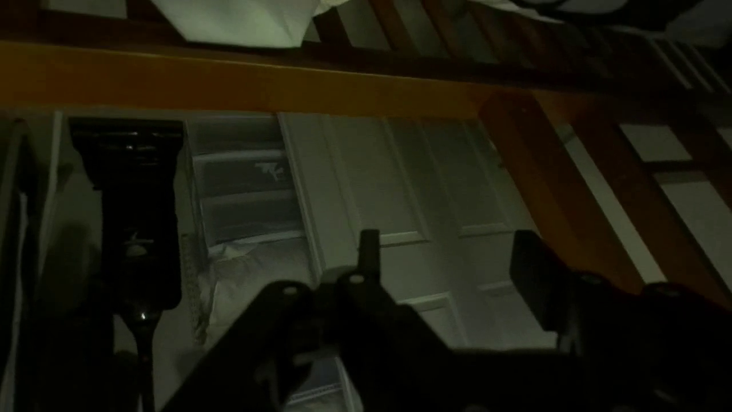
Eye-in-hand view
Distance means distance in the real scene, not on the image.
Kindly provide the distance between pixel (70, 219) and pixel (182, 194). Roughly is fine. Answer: 0.5 m.
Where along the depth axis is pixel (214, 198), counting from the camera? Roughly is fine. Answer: 1.5 m.
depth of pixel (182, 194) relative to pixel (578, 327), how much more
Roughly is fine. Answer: 1.6 m.
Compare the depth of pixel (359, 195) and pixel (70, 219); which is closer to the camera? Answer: Pixel (359, 195).
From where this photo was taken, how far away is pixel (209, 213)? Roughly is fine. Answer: 1.5 m.
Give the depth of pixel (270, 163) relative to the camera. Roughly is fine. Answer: 1.6 m.
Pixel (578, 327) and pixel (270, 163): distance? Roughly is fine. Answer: 1.6 m.
